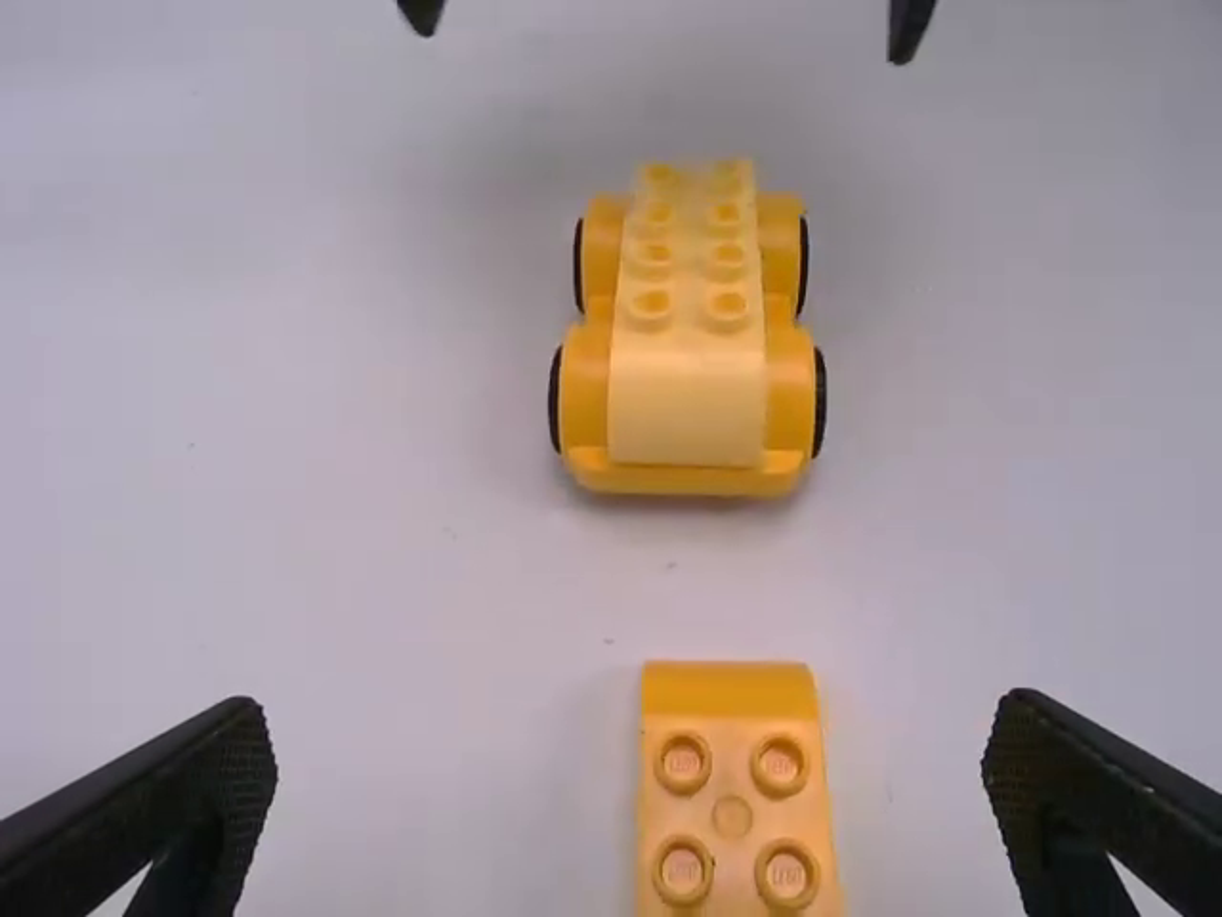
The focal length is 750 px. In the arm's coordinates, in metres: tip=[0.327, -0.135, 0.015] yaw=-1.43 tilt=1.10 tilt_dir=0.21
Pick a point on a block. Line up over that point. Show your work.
Block: pixel (736, 791)
Spot straight below the gripper: (657, 797)
Error right in the picture ≈ 0.012 m
Error up in the picture ≈ 0.000 m
Picture right, in the arm's axes = (cos(yaw), sin(yaw)) = (cos(-1.43), sin(-1.43)) = (0.140, -0.990)
Picture up, in the arm's axes = (-sin(yaw), cos(yaw)) = (0.990, 0.140)
Move = error right * picture right + error up * picture up = 0.012 * (0.140, -0.990) + 0.000 * (0.990, 0.140) = (0.002, -0.012) m
New position = tip + move = (0.327, -0.135) + (0.002, -0.012) = (0.329, -0.147) m
Distance to move = sqrt(0.002^2 + (-0.012)^2) = 0.012 m
Already lined up (within 0.02 m)? 0.012 < 0.02, so yes
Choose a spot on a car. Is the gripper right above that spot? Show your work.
Car: pixel (688, 365)
Spot straight below the gripper: (657, 797)
Error right in the picture ≈ 0.010 m
Error up in the picture ≈ 0.076 m
Picture right, in the arm's axes = (cos(yaw), sin(yaw)) = (cos(-1.43), sin(-1.43)) = (0.140, -0.990)
Picture up, in the arm's axes = (-sin(yaw), cos(yaw)) = (0.990, 0.140)
Move = error right * picture right + error up * picture up = 0.010 * (0.140, -0.990) + 0.076 * (0.990, 0.140) = (0.077, 0.001) m
New position = tip + move = (0.327, -0.135) + (0.077, 0.001) = (0.404, -0.134) m
Distance to move = sqrt(0.077^2 + 0.001^2) = 0.077 m
Lined up (within 0.02 m)? 0.077 >= 0.02, so no
